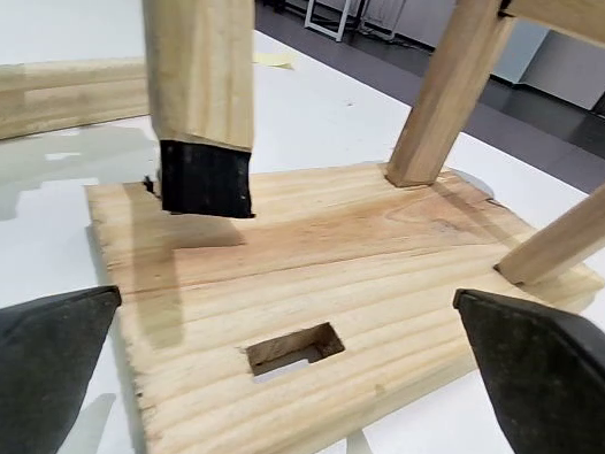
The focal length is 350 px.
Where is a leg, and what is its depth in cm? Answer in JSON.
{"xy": [476, 36], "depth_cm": 18.7}
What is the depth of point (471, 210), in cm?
24.0
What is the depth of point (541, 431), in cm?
6.7
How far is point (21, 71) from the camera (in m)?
0.20
